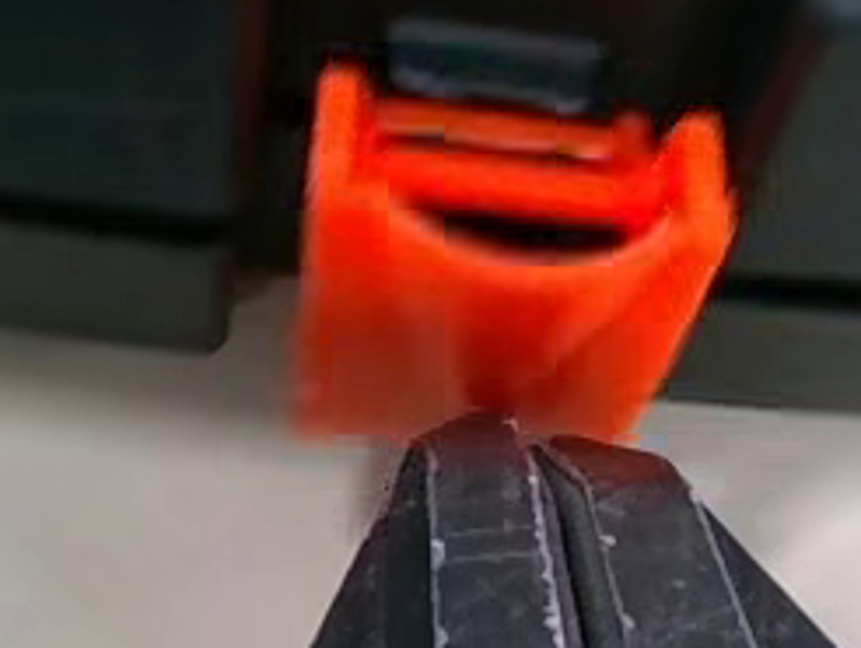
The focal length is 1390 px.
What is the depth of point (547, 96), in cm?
9.0
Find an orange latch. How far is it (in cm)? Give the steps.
Pixel: (509, 260)
Endpoints: (306, 246), (710, 282)
Apparent size = √((710 - 306)² + (282 - 246)²) = 406 px
Physical size ≈ 2.5 cm
Depth = focal length × physical size / apparent size = 1390 × 2.5 / 406 = 8.6 cm
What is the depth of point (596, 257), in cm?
8.5
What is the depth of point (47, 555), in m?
0.112
